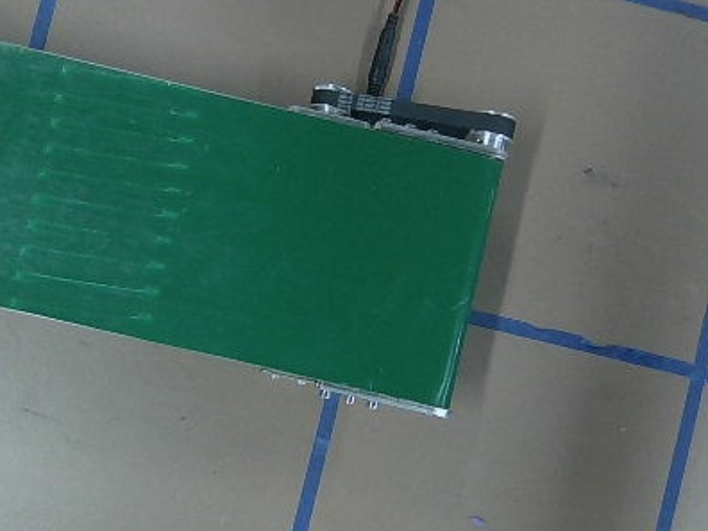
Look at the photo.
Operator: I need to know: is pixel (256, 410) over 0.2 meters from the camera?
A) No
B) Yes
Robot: B)
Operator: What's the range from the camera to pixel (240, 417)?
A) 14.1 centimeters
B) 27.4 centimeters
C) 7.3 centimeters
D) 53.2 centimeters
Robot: D)
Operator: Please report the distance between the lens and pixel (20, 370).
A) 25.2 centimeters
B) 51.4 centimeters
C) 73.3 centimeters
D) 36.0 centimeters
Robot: B)
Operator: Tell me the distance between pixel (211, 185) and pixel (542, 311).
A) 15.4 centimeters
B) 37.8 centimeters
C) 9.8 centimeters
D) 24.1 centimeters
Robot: D)
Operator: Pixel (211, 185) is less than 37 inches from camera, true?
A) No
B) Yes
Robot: B)
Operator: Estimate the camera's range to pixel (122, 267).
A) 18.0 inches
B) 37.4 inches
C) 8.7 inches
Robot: A)
